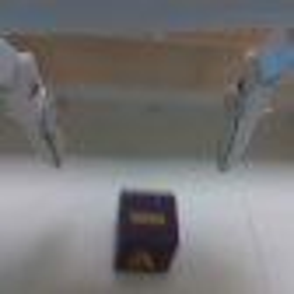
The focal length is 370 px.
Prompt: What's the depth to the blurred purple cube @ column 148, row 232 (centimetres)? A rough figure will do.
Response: about 21 cm

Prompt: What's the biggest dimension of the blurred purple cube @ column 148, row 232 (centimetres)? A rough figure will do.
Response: about 5 cm

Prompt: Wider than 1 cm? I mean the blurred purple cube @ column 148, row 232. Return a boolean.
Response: true

